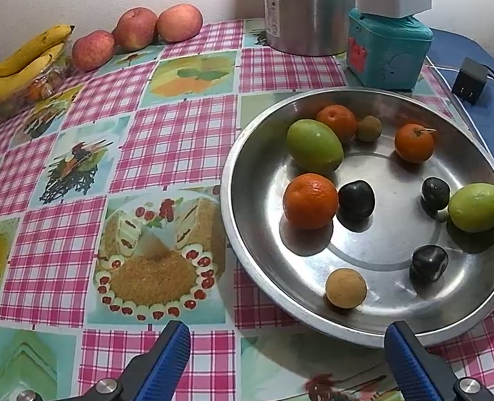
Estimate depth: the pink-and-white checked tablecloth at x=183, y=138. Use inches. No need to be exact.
12
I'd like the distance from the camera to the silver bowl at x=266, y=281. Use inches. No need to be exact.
7
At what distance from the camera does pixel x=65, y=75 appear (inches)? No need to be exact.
18
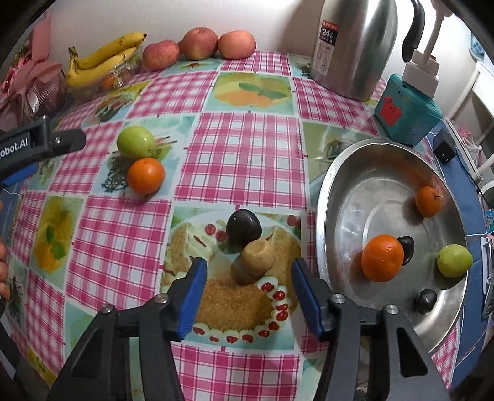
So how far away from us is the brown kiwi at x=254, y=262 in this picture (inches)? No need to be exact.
5
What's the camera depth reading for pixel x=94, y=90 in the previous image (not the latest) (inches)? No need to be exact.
15
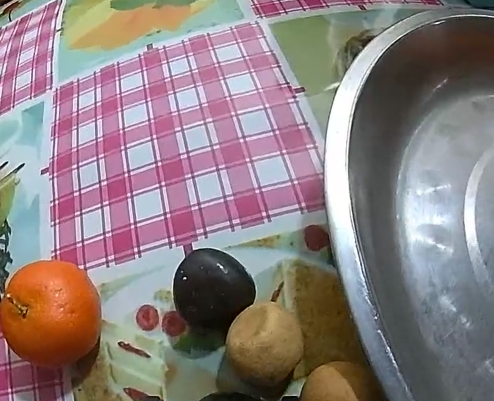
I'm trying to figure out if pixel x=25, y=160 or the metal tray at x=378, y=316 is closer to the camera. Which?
metal tray at x=378, y=316
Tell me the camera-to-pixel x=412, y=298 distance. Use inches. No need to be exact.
5
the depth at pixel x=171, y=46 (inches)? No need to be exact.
8
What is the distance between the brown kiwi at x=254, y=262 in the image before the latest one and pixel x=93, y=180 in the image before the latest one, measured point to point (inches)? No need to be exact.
9
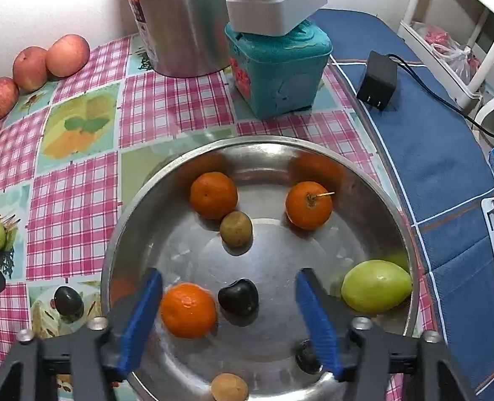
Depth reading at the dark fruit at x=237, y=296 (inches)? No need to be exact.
7
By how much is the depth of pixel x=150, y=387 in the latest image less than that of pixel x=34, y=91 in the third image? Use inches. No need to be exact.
3
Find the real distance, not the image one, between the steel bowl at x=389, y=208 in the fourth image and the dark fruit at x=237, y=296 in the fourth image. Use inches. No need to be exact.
5
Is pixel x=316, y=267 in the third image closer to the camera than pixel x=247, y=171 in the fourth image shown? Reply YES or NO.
YES
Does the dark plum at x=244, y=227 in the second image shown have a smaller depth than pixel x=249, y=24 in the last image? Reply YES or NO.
YES
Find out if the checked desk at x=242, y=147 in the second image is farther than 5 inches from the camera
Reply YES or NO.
YES
